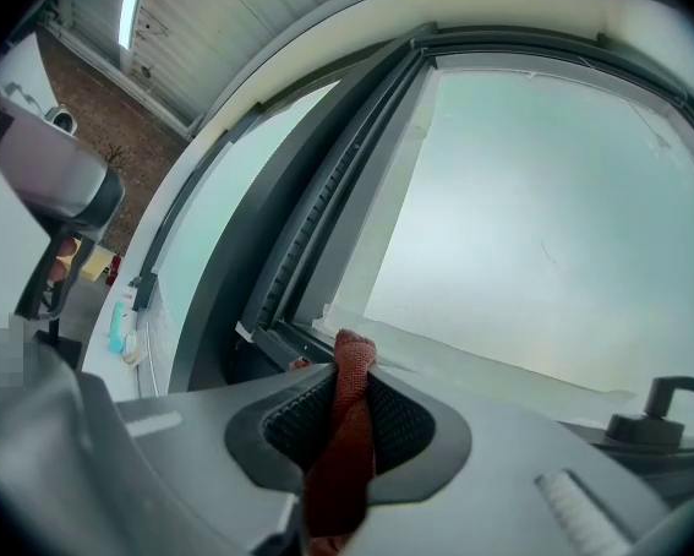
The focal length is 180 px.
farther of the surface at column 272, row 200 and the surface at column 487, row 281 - The surface at column 272, row 200
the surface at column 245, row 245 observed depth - 17.8 centimetres
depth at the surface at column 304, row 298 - 19.7 centimetres
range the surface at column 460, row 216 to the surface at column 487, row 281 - 8.5 centimetres
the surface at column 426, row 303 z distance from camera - 18.2 centimetres
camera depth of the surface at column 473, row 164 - 20.3 centimetres
